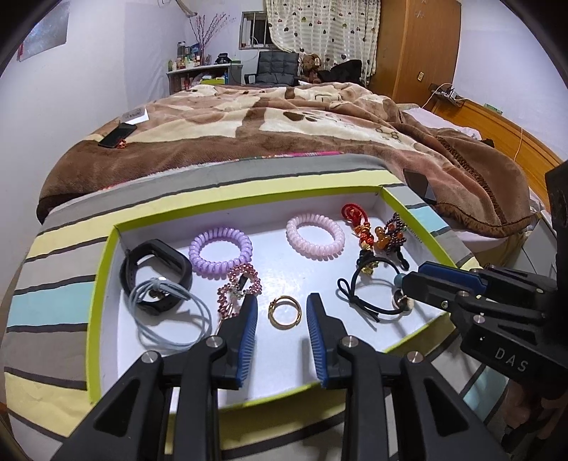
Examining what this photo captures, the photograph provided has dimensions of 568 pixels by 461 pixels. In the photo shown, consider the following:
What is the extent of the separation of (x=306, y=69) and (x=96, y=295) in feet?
8.23

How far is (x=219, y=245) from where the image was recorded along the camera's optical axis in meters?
0.18

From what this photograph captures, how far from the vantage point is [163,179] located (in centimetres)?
25.4

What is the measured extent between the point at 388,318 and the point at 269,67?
254.4cm

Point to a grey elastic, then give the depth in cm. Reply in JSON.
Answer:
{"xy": [170, 318], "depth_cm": 13.4}

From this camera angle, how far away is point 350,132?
0.61 m

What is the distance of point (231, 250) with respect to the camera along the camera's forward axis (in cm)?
18.0

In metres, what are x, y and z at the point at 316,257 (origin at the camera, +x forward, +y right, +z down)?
(0.183, 0.030, 0.012)

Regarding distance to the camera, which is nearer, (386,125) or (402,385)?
(402,385)

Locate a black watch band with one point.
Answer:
[156, 273]

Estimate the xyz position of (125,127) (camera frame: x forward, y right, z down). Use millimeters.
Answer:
(554, -558, -419)

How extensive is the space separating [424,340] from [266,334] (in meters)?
0.12

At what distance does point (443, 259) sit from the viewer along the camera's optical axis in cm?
15.9

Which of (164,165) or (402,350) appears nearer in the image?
(402,350)

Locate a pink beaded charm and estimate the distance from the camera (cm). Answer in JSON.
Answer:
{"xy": [239, 287], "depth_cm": 15.2}

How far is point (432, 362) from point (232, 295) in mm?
165

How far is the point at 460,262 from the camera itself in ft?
0.62

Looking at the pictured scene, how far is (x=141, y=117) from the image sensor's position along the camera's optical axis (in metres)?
0.60

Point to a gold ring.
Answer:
(285,311)

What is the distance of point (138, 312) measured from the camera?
13.3 cm

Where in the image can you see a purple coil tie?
(220, 253)

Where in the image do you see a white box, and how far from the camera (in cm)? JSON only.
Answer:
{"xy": [134, 115], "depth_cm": 59.5}

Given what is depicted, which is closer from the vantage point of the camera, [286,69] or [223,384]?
[223,384]
